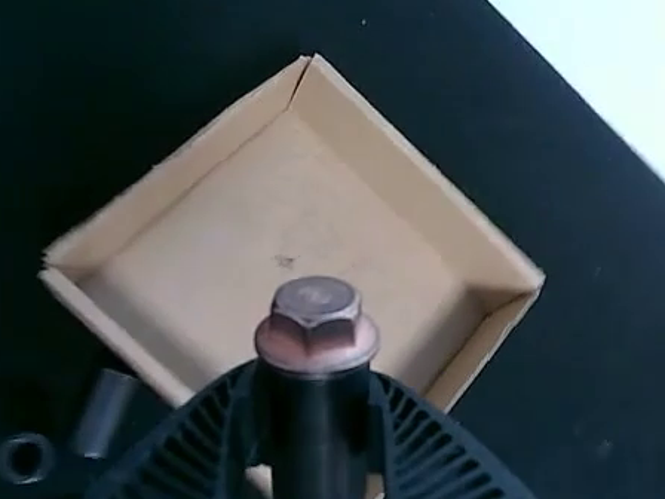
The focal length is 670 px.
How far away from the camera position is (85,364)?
0.940 ft

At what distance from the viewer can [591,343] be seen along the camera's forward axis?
1.172ft

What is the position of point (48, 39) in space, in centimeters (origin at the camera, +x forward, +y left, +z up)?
(31.8, 13.2, 9.7)

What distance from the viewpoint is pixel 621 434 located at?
346 mm

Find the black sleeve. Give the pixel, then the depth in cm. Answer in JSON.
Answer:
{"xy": [312, 443], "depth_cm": 12.0}

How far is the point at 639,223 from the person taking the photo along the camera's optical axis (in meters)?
0.39

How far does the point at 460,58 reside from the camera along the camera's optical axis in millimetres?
386

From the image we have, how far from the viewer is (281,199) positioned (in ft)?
1.07

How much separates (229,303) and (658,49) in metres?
0.25

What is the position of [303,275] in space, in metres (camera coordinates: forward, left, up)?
(0.317, 0.014, -0.012)

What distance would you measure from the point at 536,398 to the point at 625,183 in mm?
145

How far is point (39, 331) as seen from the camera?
28.7 centimetres

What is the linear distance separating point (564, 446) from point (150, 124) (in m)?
0.26

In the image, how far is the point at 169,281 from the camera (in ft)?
0.98

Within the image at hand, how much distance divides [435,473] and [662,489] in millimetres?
304

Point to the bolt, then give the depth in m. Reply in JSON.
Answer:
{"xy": [312, 321], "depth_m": 0.111}
